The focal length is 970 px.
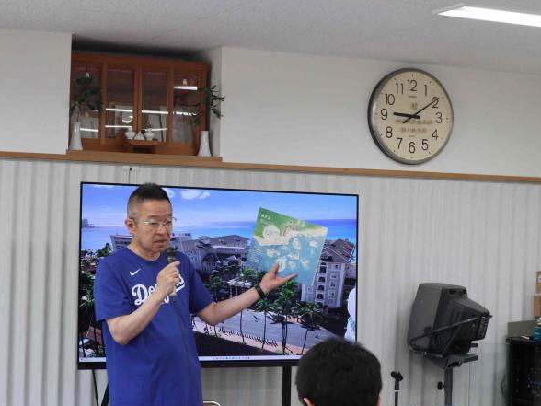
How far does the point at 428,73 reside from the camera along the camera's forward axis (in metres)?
6.80

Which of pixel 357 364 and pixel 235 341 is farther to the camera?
pixel 235 341

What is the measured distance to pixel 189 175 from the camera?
244 inches

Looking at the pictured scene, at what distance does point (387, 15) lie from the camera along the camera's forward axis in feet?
17.3

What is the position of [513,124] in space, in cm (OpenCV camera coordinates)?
(179, -58, 713)

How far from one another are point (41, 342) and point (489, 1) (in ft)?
10.6

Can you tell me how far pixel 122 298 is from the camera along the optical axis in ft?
13.0

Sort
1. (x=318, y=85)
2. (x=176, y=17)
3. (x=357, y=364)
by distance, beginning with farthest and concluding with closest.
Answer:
(x=318, y=85), (x=176, y=17), (x=357, y=364)

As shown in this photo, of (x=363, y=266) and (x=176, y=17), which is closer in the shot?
(x=176, y=17)

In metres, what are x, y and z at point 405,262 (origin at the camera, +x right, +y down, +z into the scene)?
(0.94, 0.42, 6.78)

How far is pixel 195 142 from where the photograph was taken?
6388 mm

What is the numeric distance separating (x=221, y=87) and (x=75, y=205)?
3.94 feet

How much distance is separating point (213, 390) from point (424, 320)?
4.86 ft

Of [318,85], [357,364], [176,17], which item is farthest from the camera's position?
[318,85]

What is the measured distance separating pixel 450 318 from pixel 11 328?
277 centimetres

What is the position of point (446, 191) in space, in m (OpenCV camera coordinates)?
(1.26, -0.09, 6.93)

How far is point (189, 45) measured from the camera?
20.5 ft

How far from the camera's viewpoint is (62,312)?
5.90 m

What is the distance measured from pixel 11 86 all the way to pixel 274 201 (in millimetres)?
1723

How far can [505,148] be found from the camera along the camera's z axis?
7.09 metres

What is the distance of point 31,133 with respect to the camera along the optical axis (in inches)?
231

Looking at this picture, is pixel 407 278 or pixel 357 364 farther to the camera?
pixel 407 278

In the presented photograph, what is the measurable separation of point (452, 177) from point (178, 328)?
3358 millimetres
